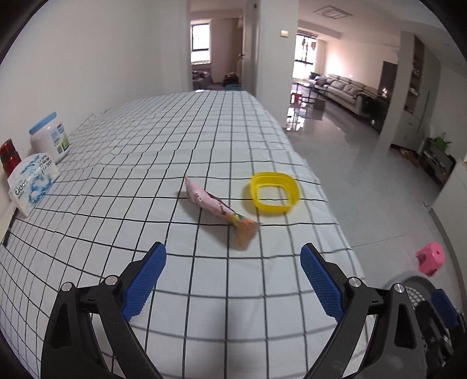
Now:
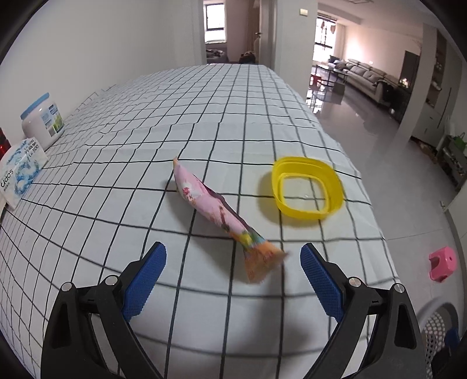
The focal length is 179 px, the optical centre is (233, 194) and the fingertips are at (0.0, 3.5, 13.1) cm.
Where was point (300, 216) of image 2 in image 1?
[270, 210]
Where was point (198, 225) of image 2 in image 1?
[204, 218]
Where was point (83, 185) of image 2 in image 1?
[106, 195]
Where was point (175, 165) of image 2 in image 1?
[186, 180]
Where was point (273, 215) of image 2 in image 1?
[252, 210]
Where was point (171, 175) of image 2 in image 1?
[180, 187]
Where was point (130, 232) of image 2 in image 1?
[155, 226]
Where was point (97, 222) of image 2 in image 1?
[126, 221]
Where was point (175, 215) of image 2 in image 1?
[187, 212]
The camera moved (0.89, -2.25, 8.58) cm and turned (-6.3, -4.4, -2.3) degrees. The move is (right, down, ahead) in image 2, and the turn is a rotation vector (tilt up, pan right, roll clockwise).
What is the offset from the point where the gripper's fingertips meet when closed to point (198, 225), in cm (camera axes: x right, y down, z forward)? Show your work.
Match in image 1: (204, 218)
Lens distortion: small
Without the rotation = (204, 218) rotated by (6.3, 4.4, 2.3) degrees = (218, 197)
Parallax in y = 197 - 225 = -28 px
Pixels from centre = 197 - 194 = 3 px
Depth = (focal length * move down - pixels from centre * move ahead) / parallax = (179 * (-2.25) - 3 * 8.58) / (-28) = (-402.75 - 25.74) / (-28) = -428.49 / (-28) = 15.3 cm
Right of the camera = (x - centre x) * depth / focal length = (198 - 233) * 15.3 / 179 = -3.0 cm
Down from the camera = (y - centre y) * depth / focal length = (225 - 194) * 15.3 / 179 = 2.6 cm
From the fingertips = (right, down, depth) - fingertips = (-3.0, 2.6, 15.3) - (0.0, 3.5, 13.1) = (-3.0, -0.9, 2.2) cm
Between the fingers? no
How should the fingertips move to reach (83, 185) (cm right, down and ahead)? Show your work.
Match in image 1: (106, 195)
Lens distortion: too large to triangulate
Depth by eye ≈ 18.8 cm
Right of the camera ≈ -21.3 cm
Down from the camera ≈ -1.3 cm
From the fingertips = (right, down, depth) - fingertips = (-21.3, -1.3, 18.8) - (0.0, 3.5, 13.1) = (-21.3, -4.8, 5.7) cm
Between the fingers? no
